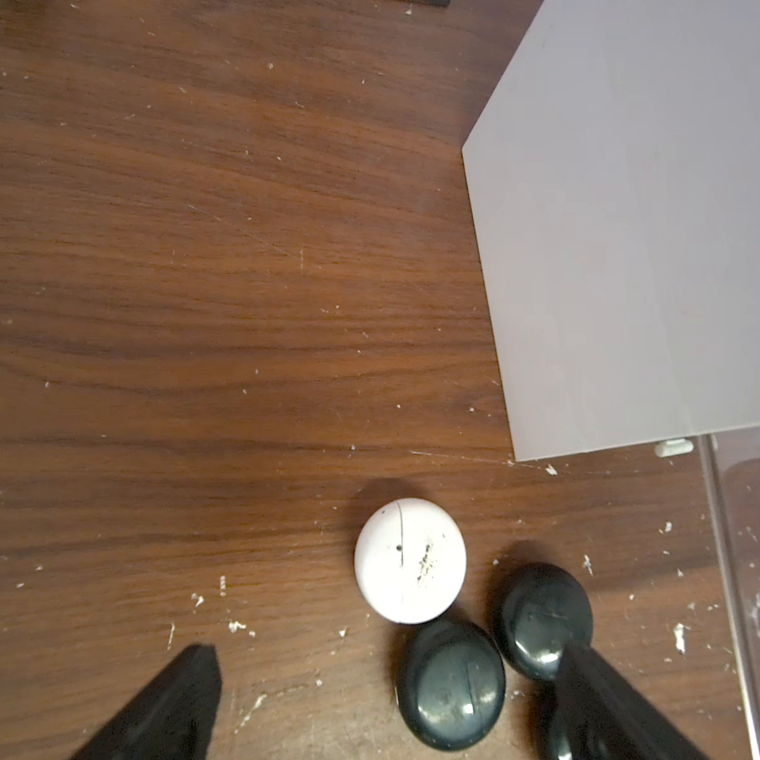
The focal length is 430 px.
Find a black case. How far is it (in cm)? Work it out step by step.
Location: (453, 684)
Endpoints: (400, 670), (504, 697)
Apparent size = √((504 - 400)² + (697 - 670)²) = 107 px
Actual size ≈ 4.4 cm
Distance = focal length × actual size / apparent size = 430 × 4.4 / 107 = 17.7 cm
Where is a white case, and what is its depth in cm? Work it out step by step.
Location: (410, 569)
Endpoints: (354, 561), (467, 561)
Apparent size = 467 - 354 = 113 px
Actual size ≈ 4.9 cm
Distance = focal length × actual size / apparent size = 430 × 4.9 / 113 = 18.6 cm
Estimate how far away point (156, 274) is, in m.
0.188
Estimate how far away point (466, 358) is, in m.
0.223
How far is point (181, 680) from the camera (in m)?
0.079
